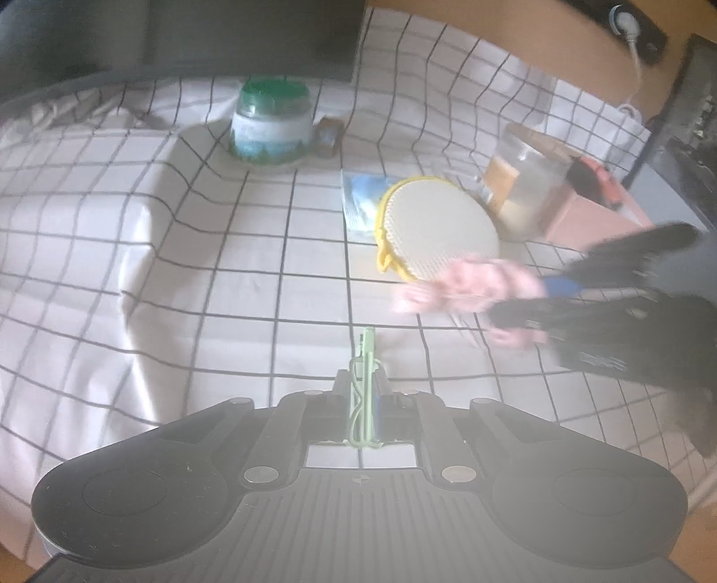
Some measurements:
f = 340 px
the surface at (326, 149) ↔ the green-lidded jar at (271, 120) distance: 8 cm.
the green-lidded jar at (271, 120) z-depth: 26 cm.
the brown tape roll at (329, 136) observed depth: 31 cm.
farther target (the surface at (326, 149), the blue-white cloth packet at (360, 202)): The surface at (326, 149).
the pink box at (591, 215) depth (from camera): 30 cm.
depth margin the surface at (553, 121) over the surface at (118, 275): 25 cm.
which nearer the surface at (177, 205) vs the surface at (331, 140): The surface at (177, 205).
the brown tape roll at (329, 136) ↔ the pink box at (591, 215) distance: 29 cm.
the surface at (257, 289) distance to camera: 21 cm.
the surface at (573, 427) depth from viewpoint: 19 cm.
